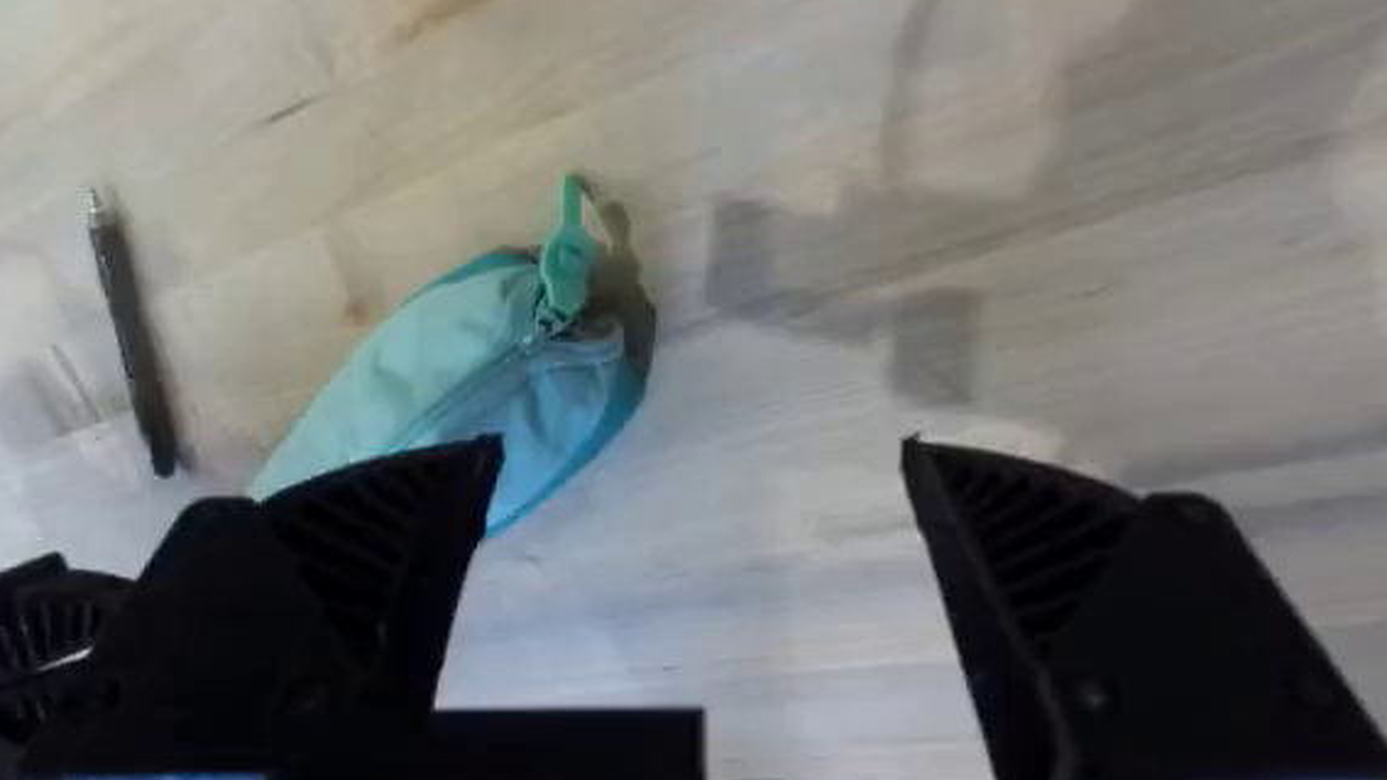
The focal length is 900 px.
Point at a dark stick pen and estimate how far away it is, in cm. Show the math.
Location: (113, 260)
Opposite edges: (97, 195), (167, 475)
Size in the image = sqrt((167 - 97)**2 + (475 - 195)**2) = 289 px
Real size ~ 14.1 cm
Depth = focal length * real size / size in the image = 900 * 14.1 / 289 = 43.9 cm
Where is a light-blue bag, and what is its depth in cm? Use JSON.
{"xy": [490, 363], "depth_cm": 28.5}
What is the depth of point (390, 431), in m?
0.292
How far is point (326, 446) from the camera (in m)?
0.315
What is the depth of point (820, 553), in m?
0.342
